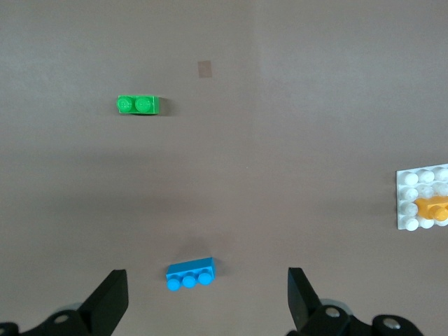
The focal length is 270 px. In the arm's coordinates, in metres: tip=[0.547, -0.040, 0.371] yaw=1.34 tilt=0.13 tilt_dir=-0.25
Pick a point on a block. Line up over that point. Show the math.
Block: at (189, 273)
Where the gripper would land: (221, 160)
Offset right in the image ≈ -0.068 m
Offset up in the image ≈ -0.220 m
Image right, in the arm's axes = (cos(yaw), sin(yaw)) = (cos(1.34), sin(1.34)) = (0.229, 0.973)
Image up, in the arm's axes = (-sin(yaw), cos(yaw)) = (-0.973, 0.229)
Move = offset right × image right + offset up × image up = -0.068 × (0.229, 0.973) + (-0.220) × (-0.973, 0.229) = (0.198, -0.117) m
Target = tip + move = (0.547, -0.040) + (0.198, -0.117) = (0.745, -0.157) m
Length of the move = √(0.198² + (-0.117)²) = 0.230 m
Lined up before moving (within 0.02 m)? 0.230 ≥ 0.02, so no
